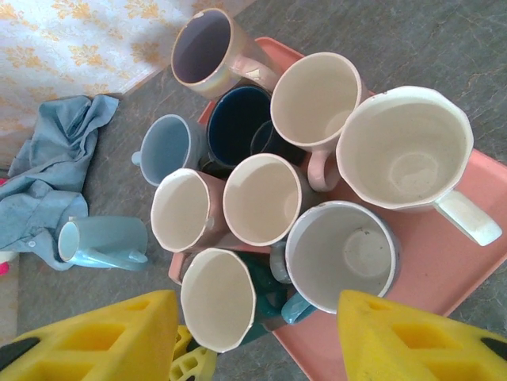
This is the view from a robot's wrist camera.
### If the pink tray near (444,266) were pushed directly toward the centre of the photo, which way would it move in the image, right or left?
left

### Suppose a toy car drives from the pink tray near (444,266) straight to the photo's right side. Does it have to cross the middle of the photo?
no

